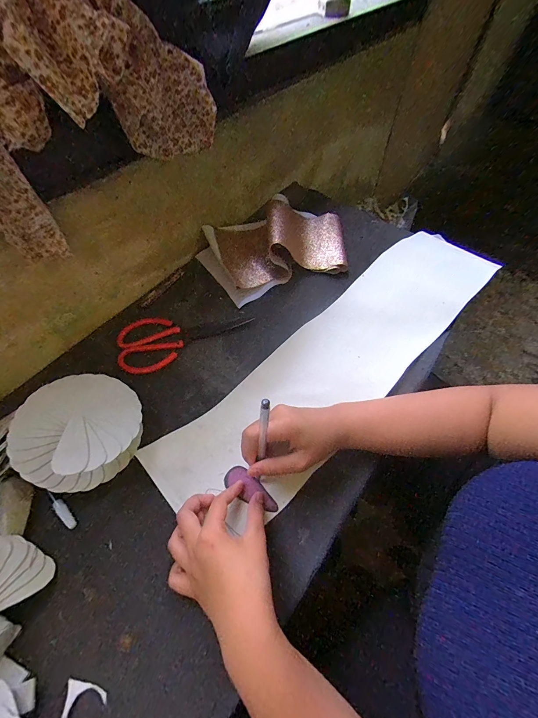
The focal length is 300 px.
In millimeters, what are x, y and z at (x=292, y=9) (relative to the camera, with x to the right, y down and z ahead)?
(47, -719, 624)

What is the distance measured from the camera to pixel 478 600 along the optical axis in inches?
11.14

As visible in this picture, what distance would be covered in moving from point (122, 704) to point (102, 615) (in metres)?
0.07

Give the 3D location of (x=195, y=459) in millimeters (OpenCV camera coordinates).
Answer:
(-90, 124, 374)

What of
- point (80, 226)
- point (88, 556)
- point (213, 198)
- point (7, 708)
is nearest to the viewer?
point (7, 708)

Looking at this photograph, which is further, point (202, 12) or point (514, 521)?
point (202, 12)

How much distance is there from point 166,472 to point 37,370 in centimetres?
25.7

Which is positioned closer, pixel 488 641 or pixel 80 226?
pixel 488 641

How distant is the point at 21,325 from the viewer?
0.40m

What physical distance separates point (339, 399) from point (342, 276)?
0.24m

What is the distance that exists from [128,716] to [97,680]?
0.04 metres

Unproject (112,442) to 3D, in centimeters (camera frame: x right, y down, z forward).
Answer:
(-17.5, 9.3, 33.8)

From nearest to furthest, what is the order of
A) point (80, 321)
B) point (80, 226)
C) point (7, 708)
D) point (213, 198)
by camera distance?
1. point (7, 708)
2. point (80, 226)
3. point (80, 321)
4. point (213, 198)

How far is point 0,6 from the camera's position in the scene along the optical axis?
0.745 ft

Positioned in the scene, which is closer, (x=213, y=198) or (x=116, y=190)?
(x=116, y=190)

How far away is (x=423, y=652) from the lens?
0.896 feet

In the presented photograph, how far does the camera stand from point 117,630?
285 mm

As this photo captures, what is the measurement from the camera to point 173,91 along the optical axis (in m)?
0.40

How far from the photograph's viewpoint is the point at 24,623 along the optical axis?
285mm

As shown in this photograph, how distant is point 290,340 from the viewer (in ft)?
1.48

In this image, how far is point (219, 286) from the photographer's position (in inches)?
20.84

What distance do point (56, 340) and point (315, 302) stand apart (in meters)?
0.41

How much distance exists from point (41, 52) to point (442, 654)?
621 millimetres
